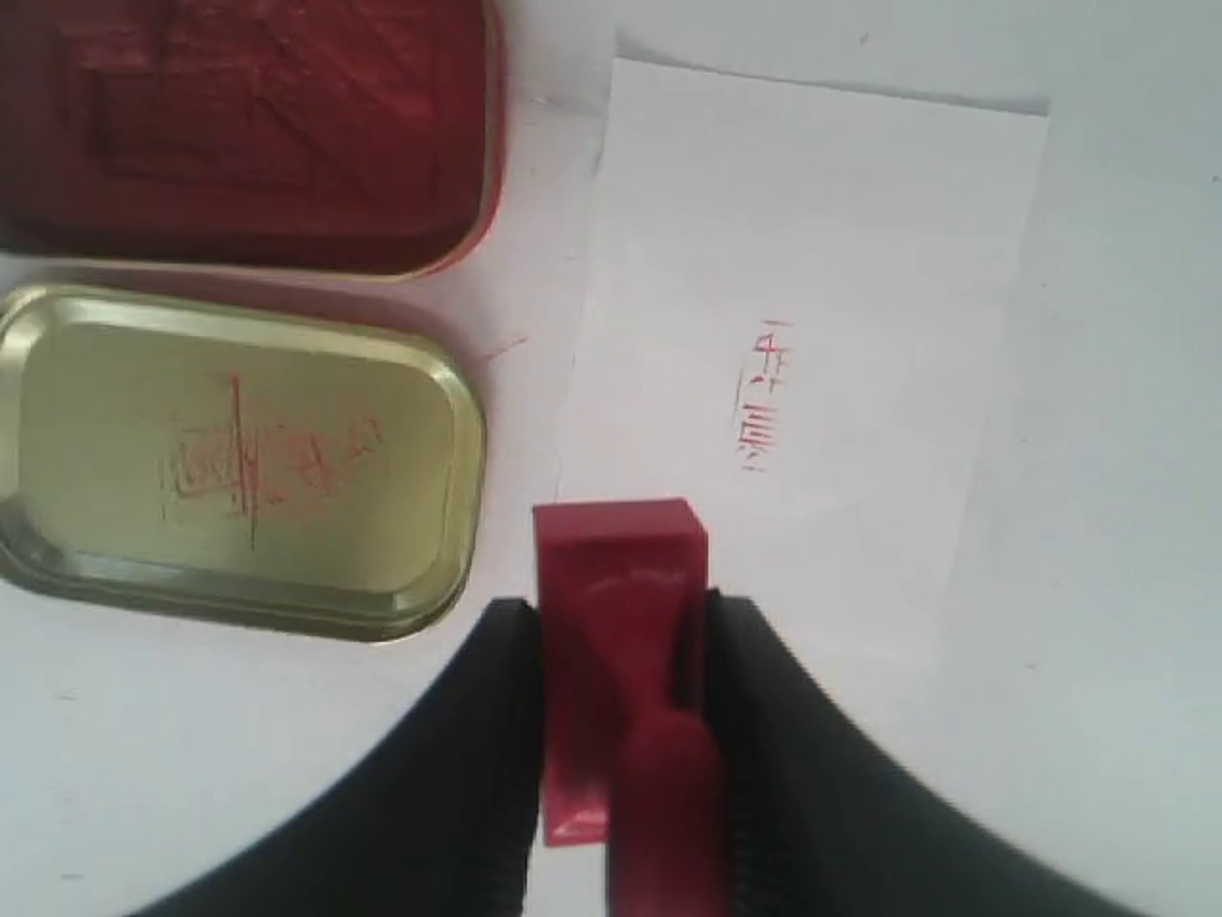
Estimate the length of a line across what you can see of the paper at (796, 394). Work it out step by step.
Real size: about 10.4 cm
Endpoints: (576, 362), (982, 422)
Size in the image = sqrt((982 - 576)^2 + (422 - 362)^2) = 410 px
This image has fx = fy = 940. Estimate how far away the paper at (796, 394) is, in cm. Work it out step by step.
Depth = focal length * real size / size in the image = 940 * 10.4 / 410 = 23.8 cm
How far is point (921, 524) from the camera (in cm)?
24.5
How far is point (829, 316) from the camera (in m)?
0.238
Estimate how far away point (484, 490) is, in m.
0.251
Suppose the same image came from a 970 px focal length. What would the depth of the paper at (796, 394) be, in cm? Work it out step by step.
Depth = focal length * real size / size in the image = 970 * 10.4 / 410 = 24.6 cm
